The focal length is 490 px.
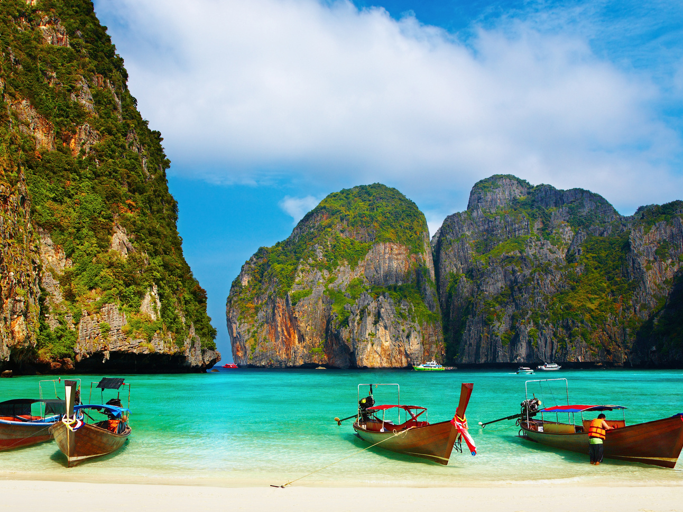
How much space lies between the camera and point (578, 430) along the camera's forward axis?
1628 centimetres

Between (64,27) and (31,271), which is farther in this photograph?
(64,27)

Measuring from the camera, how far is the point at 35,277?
146ft

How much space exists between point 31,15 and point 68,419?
65.2m

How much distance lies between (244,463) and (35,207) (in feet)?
149

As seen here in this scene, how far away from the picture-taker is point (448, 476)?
1296 cm

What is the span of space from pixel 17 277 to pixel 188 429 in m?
29.6

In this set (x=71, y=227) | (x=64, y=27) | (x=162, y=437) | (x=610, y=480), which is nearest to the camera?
(x=610, y=480)

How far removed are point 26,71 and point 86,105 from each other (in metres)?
6.85

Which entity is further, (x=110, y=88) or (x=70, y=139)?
(x=110, y=88)

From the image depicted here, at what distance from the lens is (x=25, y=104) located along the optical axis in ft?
170

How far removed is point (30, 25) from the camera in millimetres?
58026

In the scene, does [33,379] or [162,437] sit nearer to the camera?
[162,437]

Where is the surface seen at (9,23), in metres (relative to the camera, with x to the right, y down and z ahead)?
(-37.61, -26.32, 54.61)

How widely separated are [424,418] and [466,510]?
627 inches

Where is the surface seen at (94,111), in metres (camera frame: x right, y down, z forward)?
(-30.43, -17.75, 59.57)

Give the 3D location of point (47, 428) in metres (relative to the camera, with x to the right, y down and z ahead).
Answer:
(-8.81, 5.18, 14.40)

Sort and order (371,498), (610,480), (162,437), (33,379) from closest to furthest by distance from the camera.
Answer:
(371,498) → (610,480) → (162,437) → (33,379)

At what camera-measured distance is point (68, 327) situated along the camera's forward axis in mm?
45822

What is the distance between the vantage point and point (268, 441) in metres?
17.9

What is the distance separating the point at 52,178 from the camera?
5106cm

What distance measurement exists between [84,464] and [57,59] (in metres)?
59.6

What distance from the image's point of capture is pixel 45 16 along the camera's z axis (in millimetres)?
60054
